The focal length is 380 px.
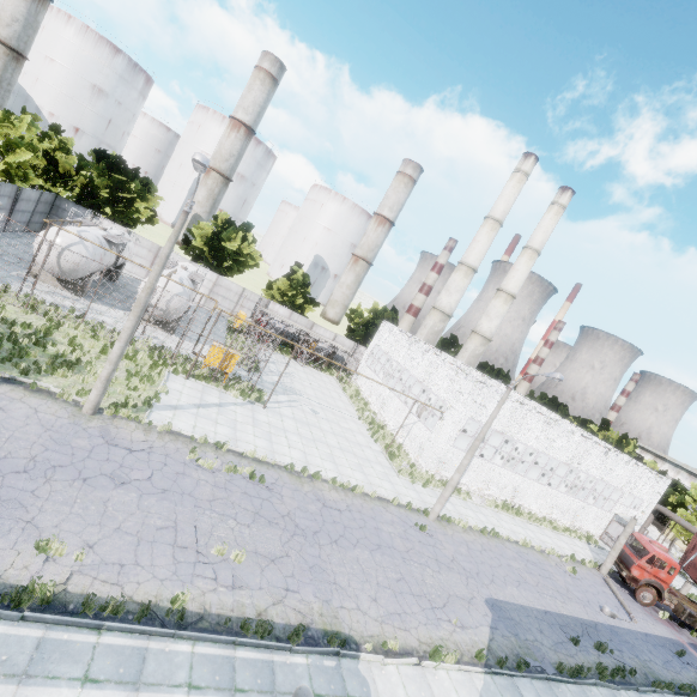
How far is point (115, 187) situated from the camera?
34603 millimetres

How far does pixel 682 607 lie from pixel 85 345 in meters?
39.5

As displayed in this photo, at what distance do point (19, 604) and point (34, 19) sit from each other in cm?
9688

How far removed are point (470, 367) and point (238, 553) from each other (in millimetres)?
40926

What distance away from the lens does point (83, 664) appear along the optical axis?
785cm

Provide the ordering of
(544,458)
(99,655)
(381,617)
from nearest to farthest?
(99,655) → (381,617) → (544,458)

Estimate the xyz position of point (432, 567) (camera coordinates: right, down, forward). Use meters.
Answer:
(3.80, 9.72, 17.19)

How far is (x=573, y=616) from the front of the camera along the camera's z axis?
1948 centimetres

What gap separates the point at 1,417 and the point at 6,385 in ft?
7.00

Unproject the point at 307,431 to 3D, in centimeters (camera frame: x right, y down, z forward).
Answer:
(-252, 516, 2411)

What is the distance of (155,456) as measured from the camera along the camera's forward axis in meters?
14.7

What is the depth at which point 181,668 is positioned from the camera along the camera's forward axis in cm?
861

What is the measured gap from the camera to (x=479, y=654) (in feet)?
43.5

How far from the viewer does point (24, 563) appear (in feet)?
29.5

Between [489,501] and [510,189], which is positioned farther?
[510,189]

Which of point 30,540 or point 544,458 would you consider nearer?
point 30,540

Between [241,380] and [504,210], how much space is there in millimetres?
36419

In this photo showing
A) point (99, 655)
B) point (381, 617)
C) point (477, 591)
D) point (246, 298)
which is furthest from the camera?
point (246, 298)

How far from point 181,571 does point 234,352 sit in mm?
14351

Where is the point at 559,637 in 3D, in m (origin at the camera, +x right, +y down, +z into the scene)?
(9.45, 12.87, 17.07)

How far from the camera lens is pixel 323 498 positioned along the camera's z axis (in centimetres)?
1788

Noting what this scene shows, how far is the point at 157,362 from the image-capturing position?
21.5 m

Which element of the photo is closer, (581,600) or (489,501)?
(581,600)
